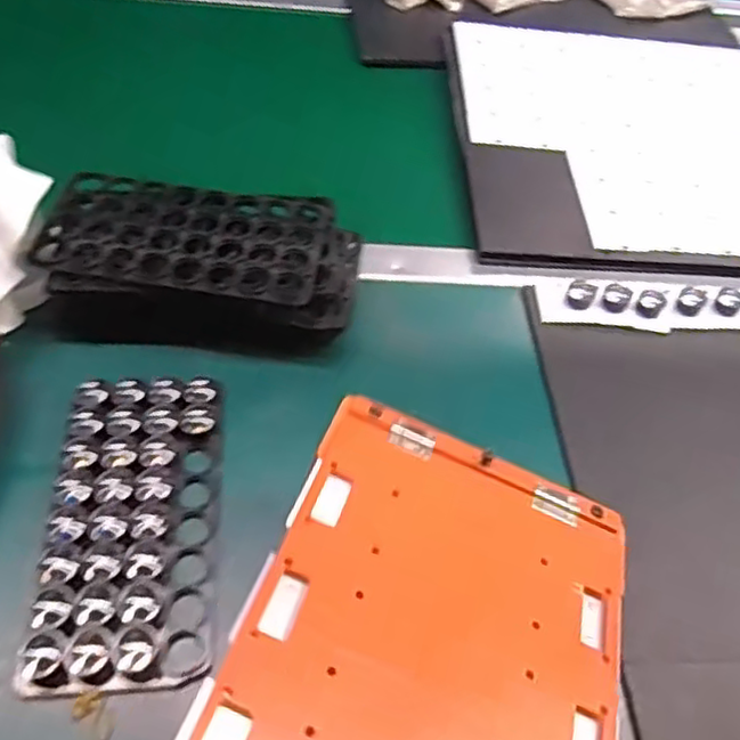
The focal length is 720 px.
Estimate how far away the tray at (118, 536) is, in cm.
43.6
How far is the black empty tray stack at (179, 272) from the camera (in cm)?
53.6
